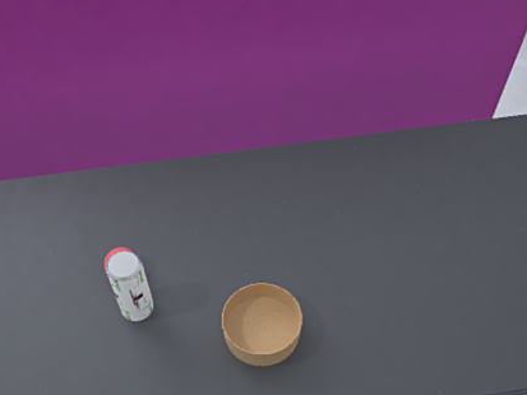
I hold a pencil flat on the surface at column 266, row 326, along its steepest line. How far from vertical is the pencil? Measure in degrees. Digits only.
90
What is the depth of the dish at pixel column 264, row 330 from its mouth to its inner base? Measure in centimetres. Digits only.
4
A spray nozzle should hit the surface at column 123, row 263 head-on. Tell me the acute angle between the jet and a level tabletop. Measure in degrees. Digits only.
90
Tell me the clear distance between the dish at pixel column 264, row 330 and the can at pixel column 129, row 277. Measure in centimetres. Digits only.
12
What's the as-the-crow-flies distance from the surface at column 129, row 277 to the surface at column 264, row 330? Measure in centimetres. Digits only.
24
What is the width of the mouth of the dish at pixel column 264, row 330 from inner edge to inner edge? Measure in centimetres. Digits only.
12
